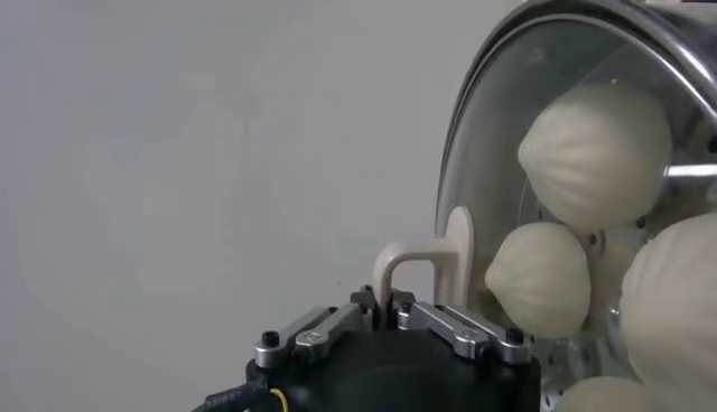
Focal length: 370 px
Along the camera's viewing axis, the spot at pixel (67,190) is 508 mm out.
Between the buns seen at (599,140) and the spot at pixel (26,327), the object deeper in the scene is the spot at pixel (26,327).
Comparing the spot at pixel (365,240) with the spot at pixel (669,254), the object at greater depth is the spot at pixel (365,240).
